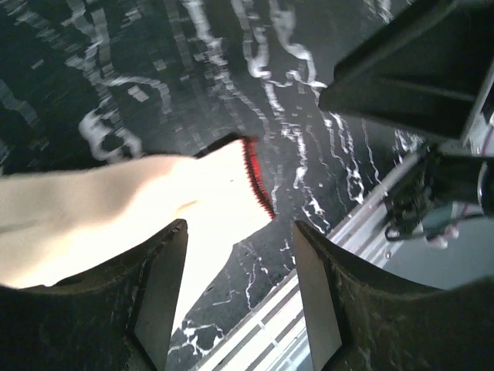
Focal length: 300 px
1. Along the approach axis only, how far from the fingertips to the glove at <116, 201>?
3.2 cm
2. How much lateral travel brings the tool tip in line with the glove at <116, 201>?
7.7 cm to the left
